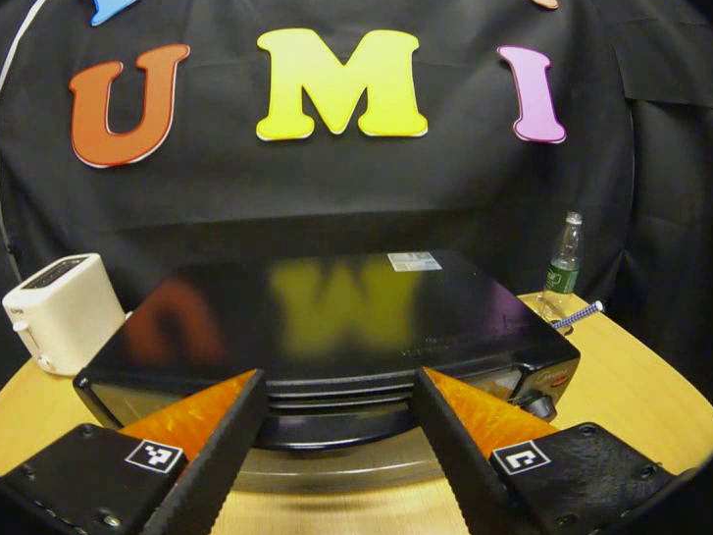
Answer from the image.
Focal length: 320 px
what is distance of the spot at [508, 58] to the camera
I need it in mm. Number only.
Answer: 479
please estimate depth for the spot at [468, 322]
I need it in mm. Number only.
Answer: 192
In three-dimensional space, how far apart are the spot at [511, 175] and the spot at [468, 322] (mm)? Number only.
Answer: 536
